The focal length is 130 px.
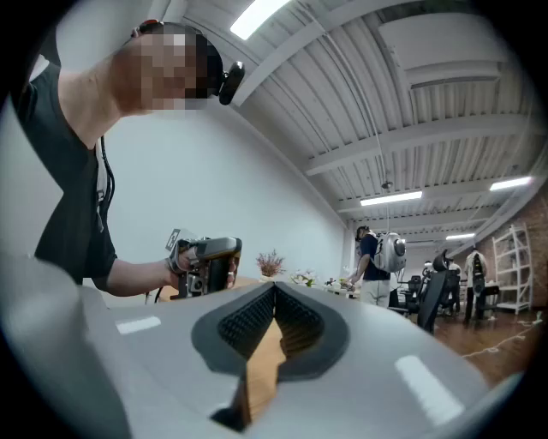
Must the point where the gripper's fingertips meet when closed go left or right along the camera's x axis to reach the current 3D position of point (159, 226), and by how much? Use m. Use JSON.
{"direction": "left", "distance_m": 1.046}

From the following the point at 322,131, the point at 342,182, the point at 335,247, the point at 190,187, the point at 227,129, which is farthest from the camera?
the point at 335,247

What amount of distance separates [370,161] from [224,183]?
8.659 feet

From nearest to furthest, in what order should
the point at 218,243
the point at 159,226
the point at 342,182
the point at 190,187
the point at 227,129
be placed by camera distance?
the point at 218,243 < the point at 159,226 < the point at 190,187 < the point at 227,129 < the point at 342,182

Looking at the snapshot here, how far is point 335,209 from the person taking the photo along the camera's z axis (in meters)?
3.42

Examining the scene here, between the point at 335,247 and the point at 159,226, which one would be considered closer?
the point at 159,226

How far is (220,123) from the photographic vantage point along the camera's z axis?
1.40 meters

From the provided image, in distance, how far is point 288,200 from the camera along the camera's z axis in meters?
2.21

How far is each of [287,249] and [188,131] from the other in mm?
2117

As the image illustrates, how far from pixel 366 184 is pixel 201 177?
3.33 meters

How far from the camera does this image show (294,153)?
2283 millimetres

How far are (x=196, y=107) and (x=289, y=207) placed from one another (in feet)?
6.62

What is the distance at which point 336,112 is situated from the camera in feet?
4.91

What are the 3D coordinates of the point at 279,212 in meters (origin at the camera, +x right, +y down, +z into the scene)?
(0.071, -0.101, 2.030)

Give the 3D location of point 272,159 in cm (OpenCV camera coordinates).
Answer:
(-3.9, -97.4, 203.3)

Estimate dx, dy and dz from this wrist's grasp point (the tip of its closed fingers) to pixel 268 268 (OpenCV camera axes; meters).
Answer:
(-0.044, 0.330, 0.840)

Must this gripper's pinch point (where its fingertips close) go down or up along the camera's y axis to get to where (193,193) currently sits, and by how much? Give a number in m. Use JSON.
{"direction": "up", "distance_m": 0.312}

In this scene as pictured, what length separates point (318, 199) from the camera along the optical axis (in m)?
2.97

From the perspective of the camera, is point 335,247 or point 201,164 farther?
point 335,247

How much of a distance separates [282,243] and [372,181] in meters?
2.52

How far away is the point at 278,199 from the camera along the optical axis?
2.04 meters

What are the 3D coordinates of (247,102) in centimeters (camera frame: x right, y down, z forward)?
(-42.2, -180.2, 158.6)

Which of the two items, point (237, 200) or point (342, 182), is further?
point (342, 182)

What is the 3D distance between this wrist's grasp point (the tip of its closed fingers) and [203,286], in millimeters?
195

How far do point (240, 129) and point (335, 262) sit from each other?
3817 mm

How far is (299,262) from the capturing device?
226.1cm

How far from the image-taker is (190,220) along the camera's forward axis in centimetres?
115.1
